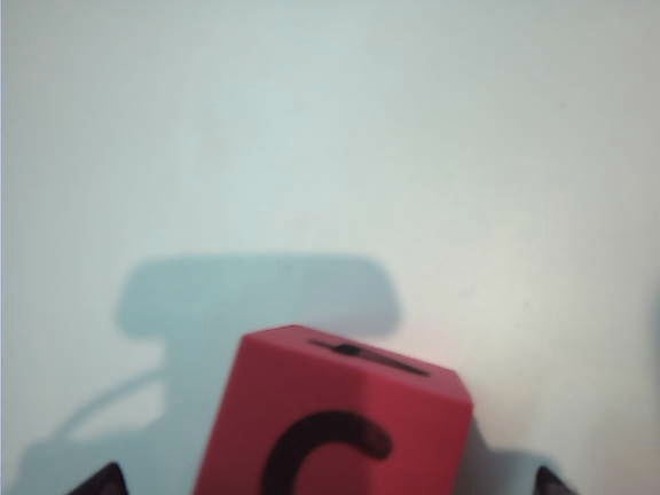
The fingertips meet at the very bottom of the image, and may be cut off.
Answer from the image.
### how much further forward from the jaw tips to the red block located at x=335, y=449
1.0 cm

